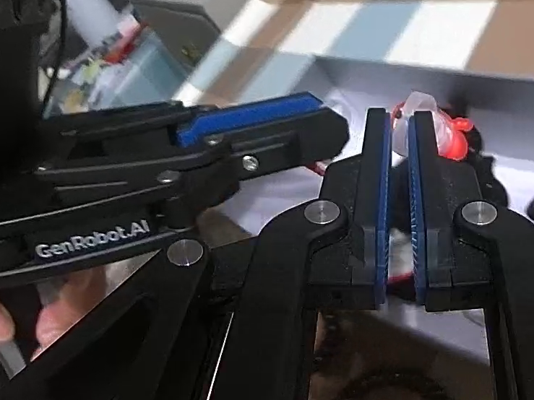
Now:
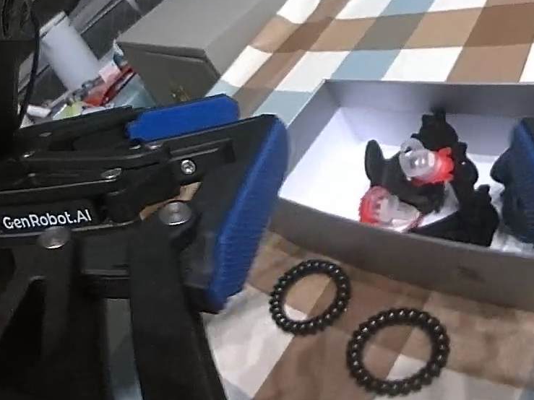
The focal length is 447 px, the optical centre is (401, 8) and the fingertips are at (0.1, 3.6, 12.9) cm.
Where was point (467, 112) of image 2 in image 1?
[499, 109]
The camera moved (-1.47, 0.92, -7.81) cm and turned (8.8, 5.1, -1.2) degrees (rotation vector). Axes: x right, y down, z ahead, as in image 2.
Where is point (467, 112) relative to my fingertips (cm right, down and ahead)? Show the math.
Match in image 1: (499, 109)
Lens distortion: small
Corrected for the turn = (499, 109) rotated by (-8.8, -5.1, 1.2) degrees = (459, 184)
Disparity in y = 184 - 112 = 72 px
Pixels from centre = 184 - 8 = 176 px
Depth = (focal length · move down - pixels from centre · move ahead) / disparity = (447 · 0.92 - 176 · (-7.81)) / 72 = (411.24 - (-1374.56)) / 72 = 1785.8 / 72 = 24.8 cm
Right of the camera ≈ 3.8 cm
Down from the camera ≈ 6.0 cm
Offset = (right, down, depth) - fingertips = (3.8, 6.0, 24.8) - (0.1, 3.6, 12.9) = (3.7, 2.4, 11.9) cm
Between the fingers? no
